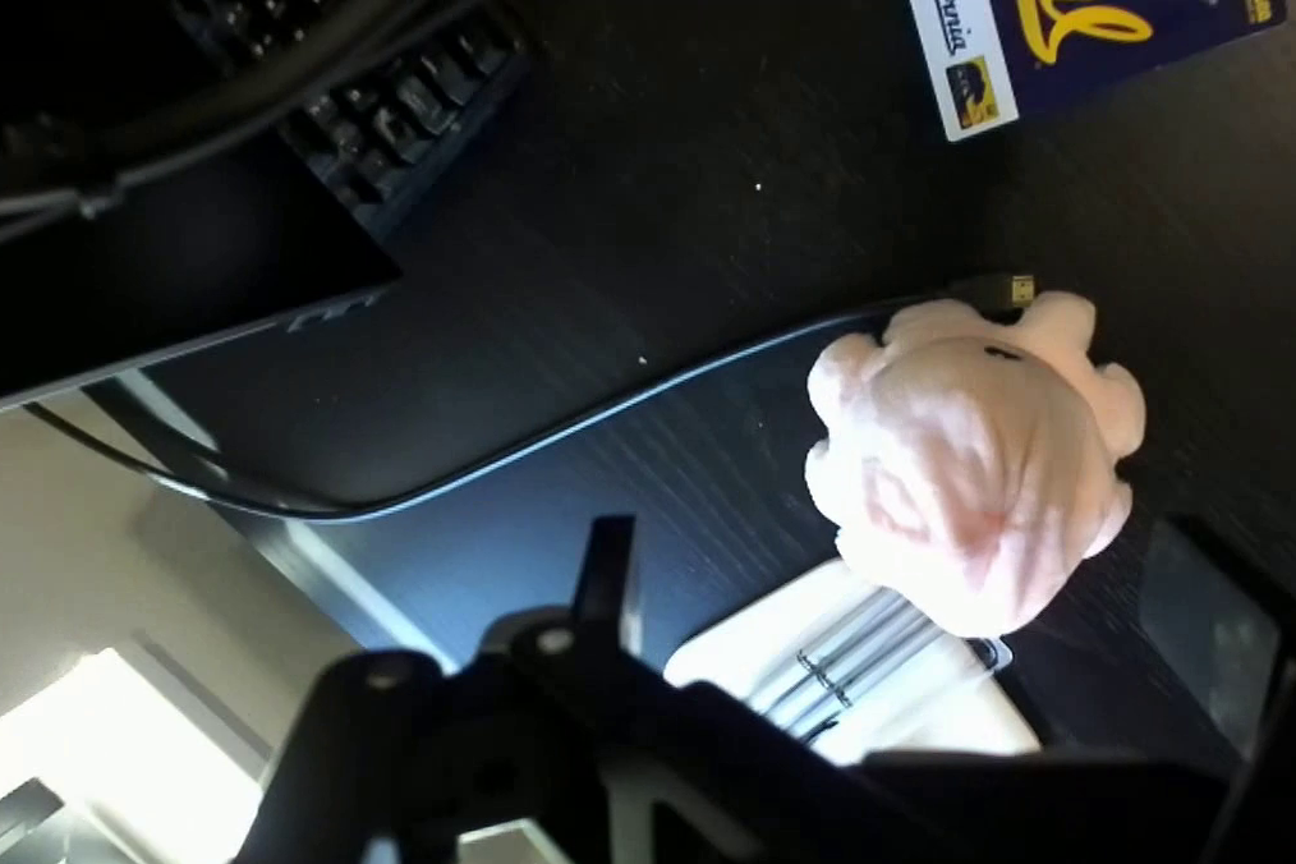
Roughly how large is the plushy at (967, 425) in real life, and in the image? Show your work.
Actual size ≈ 13.9 cm
Opposite edges: (909, 308), (1053, 596)
Apparent size = √((1053 - 909)² + (596 - 308)²) = 322 px
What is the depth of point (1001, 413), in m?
0.33
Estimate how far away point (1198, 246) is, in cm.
40.5
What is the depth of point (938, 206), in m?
0.43
